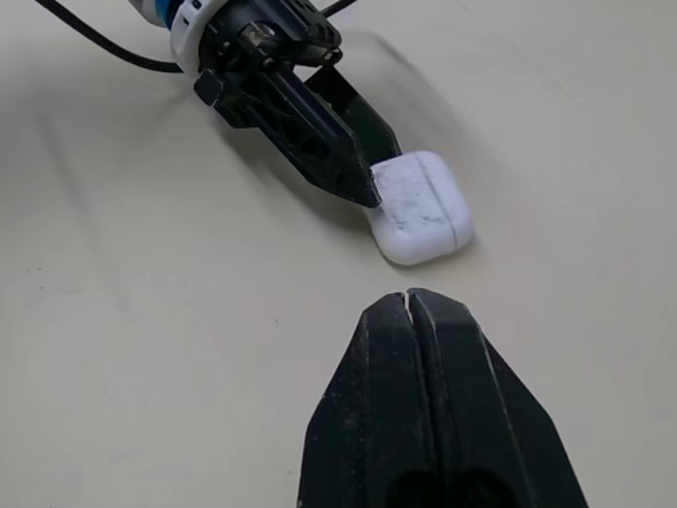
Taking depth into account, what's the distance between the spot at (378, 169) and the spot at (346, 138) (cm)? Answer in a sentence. The Euclidean distance from the spot at (378, 169) to the spot at (346, 138) measures 4 centimeters.
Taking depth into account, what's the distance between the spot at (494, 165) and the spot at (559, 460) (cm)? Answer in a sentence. The Euclidean distance from the spot at (494, 165) to the spot at (559, 460) measures 26 centimeters.
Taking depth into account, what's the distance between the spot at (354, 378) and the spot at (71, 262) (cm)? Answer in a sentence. The Euclidean distance from the spot at (354, 378) to the spot at (71, 262) measures 24 centimeters.
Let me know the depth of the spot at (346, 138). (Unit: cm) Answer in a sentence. From where the picture was taken, the spot at (346, 138) is about 24 centimeters away.
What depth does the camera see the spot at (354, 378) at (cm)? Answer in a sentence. From the lens, the spot at (354, 378) is about 7 centimeters away.
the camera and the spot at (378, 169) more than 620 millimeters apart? No
